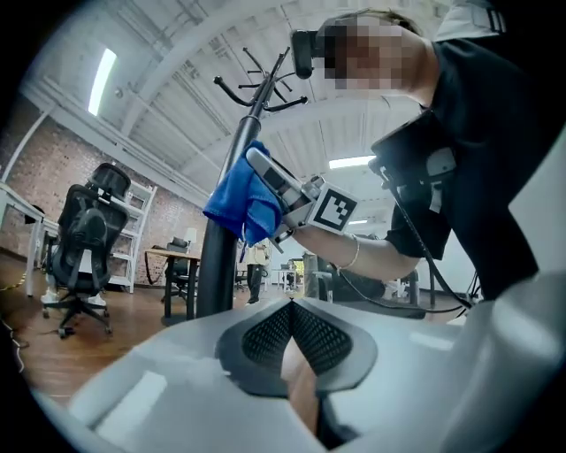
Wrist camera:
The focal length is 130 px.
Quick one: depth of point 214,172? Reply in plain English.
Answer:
10 ft, roughly.
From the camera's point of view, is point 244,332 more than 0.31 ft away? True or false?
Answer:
False
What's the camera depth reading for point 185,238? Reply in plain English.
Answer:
The depth is 5 ft.
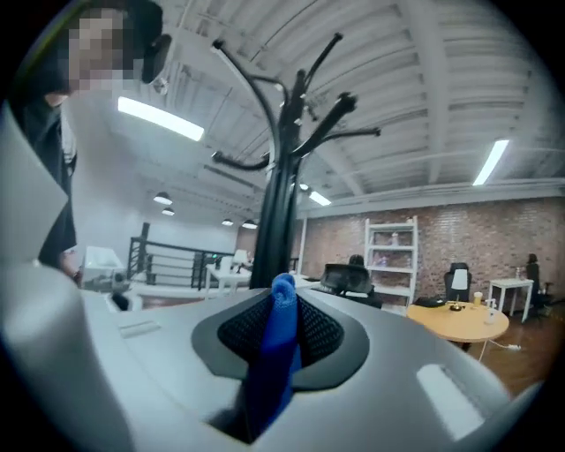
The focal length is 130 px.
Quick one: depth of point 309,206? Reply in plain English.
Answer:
14 ft, roughly.
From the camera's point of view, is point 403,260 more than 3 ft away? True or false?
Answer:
True
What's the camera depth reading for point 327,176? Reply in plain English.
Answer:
The depth is 10 ft.
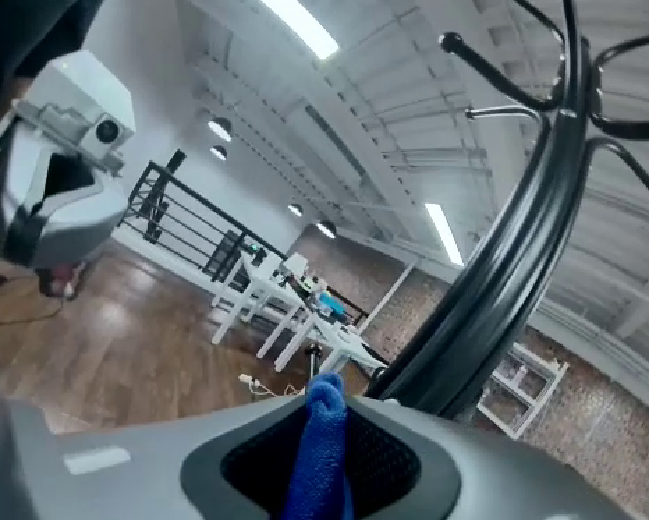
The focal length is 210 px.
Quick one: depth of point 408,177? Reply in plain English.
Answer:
10 ft, roughly.
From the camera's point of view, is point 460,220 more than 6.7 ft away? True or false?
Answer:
True
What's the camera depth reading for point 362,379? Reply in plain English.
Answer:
The depth is 11 ft.
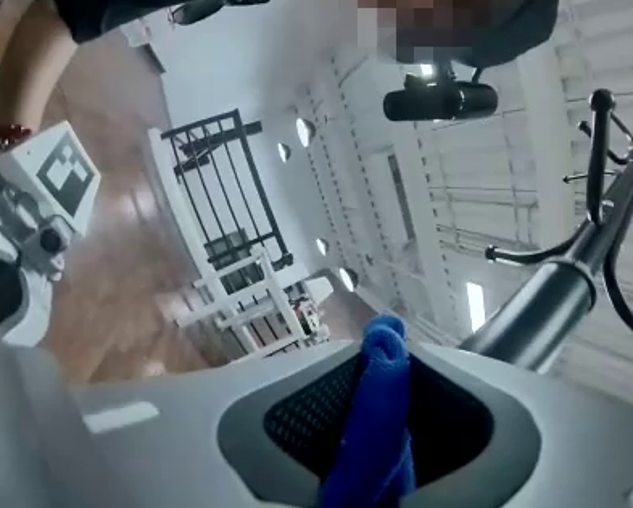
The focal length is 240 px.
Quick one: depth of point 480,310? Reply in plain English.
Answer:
7 ft, roughly.
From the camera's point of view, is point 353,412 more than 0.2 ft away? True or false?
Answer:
True
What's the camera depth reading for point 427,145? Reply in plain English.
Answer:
The depth is 8 ft.
